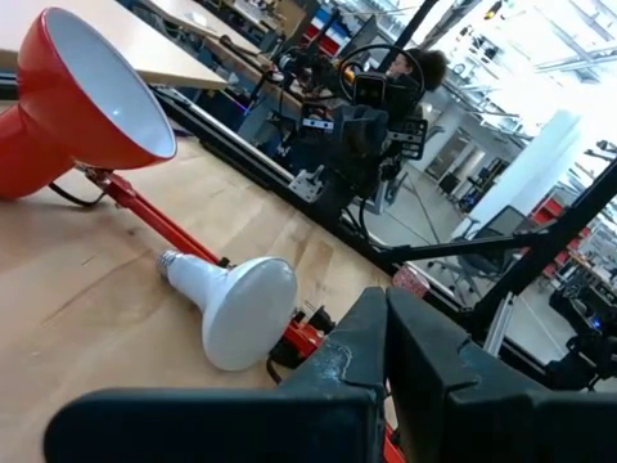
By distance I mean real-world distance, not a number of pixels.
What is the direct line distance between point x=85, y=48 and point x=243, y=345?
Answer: They're about 264 millimetres apart.
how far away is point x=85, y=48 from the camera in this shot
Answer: Point x=85, y=48 sits about 346 millimetres away.
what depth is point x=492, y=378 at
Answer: Depth: 58 millimetres.
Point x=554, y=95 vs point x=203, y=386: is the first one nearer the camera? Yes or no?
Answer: no
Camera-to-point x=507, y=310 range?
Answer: Point x=507, y=310 sits about 732 millimetres away.
